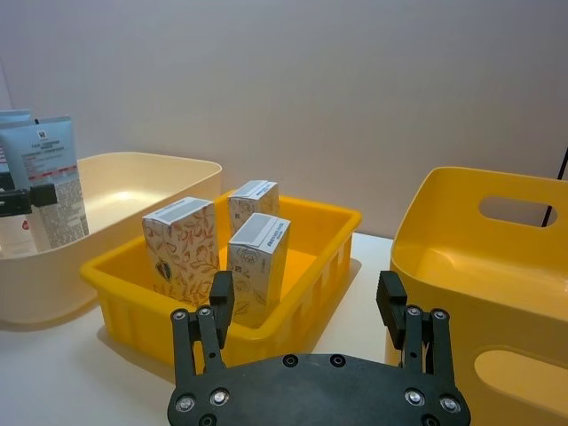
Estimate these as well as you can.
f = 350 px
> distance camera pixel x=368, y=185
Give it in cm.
Depth: 49.7 centimetres.
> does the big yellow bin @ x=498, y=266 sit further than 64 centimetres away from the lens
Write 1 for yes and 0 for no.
0
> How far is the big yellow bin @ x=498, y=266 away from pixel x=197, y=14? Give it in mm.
About 536 millimetres apart.
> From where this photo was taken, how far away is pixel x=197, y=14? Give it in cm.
Estimated at 50.2 centimetres.
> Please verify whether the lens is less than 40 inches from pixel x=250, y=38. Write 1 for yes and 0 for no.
1
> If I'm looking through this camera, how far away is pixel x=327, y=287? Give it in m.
0.357 metres, roughly.
